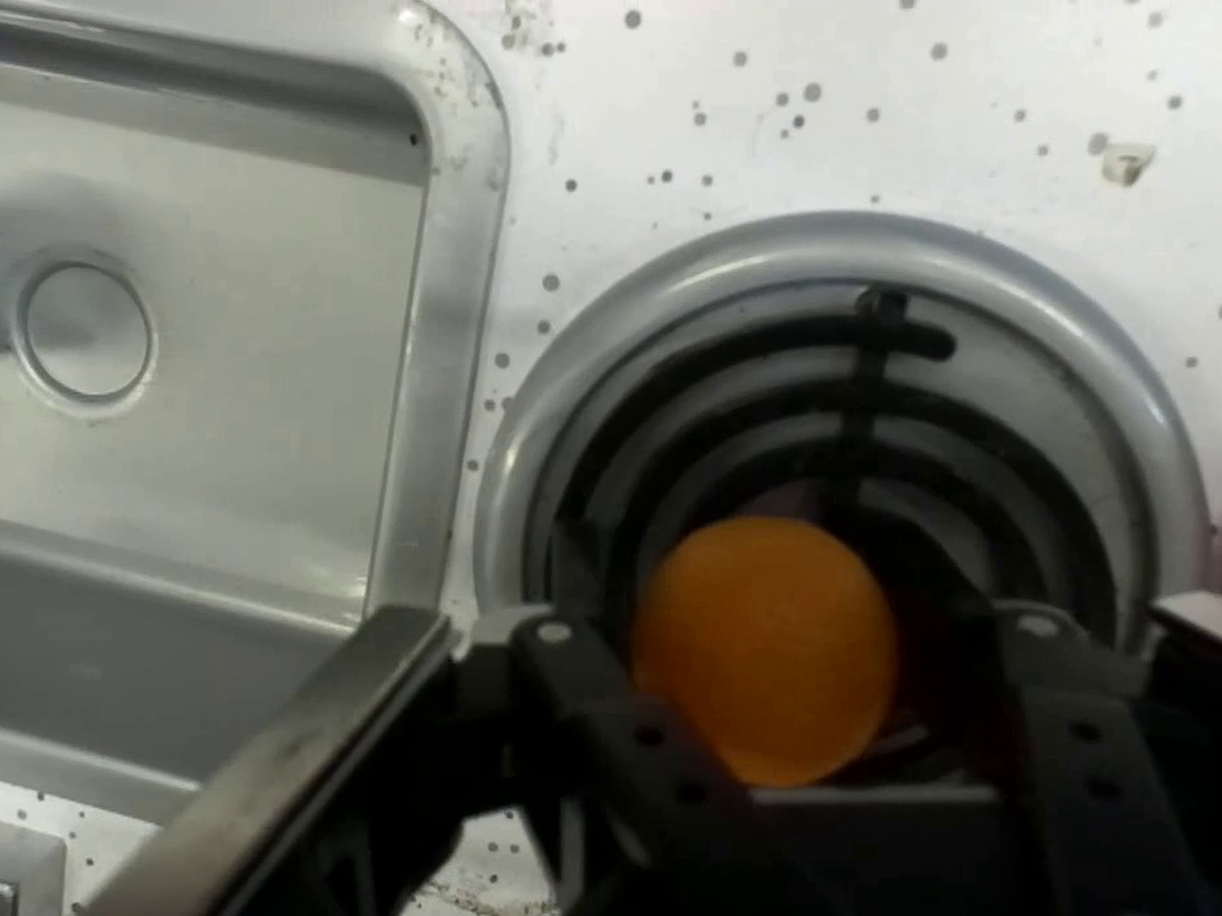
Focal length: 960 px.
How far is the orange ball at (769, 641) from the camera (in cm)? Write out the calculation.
True span ≈ 3.9 cm
Edge pixels: (672, 552), (874, 736)
Span in pixels = √((874 - 672)² + (736 - 552)²) = 273 px
Distance from the camera = focal length · true span / span in pixels = 960 · 3.9 / 273 = 13.7 cm
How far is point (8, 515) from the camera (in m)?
0.283
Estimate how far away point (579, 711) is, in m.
0.099
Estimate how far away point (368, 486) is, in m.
0.262
